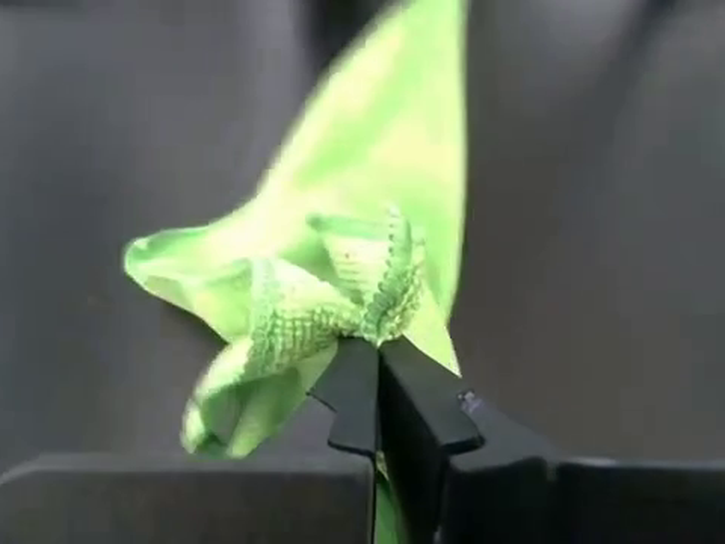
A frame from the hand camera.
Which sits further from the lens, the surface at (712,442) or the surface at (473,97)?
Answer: The surface at (473,97).
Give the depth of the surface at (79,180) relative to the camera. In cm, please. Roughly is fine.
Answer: 35 cm.
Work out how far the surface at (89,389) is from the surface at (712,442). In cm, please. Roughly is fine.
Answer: 38 cm.
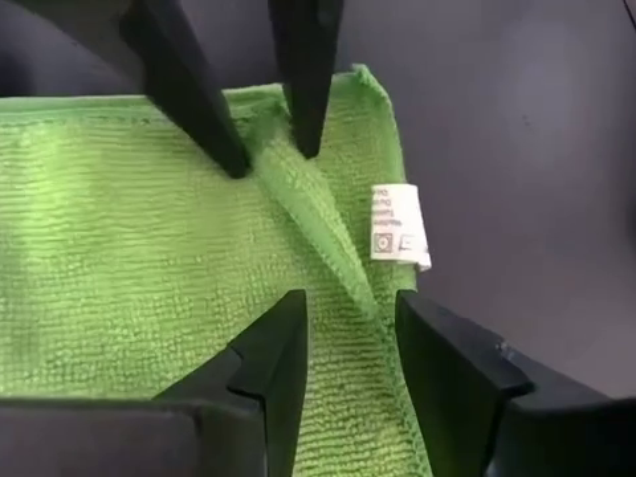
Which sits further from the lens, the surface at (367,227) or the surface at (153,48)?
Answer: The surface at (367,227).
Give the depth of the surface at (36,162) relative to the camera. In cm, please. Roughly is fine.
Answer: 11 cm.
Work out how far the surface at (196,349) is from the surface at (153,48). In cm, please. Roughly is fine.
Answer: 7 cm.
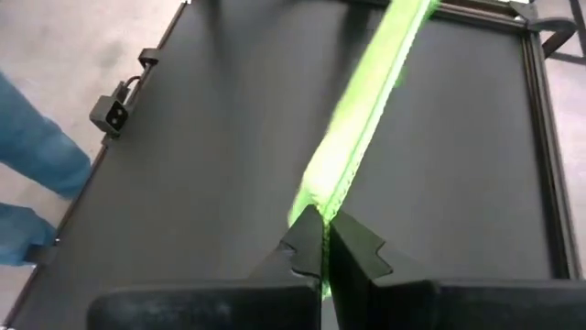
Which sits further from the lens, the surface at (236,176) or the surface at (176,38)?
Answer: The surface at (176,38).
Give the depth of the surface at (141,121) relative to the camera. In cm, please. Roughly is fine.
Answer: 51 cm.
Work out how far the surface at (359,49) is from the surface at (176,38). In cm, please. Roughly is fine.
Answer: 38 cm.
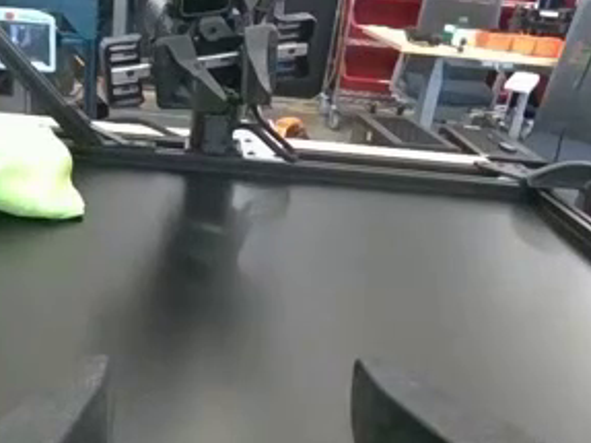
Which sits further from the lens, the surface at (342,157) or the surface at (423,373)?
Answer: The surface at (342,157).
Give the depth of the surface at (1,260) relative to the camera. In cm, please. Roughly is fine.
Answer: 49 cm.
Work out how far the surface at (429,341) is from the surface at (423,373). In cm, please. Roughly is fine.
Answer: 5 cm.
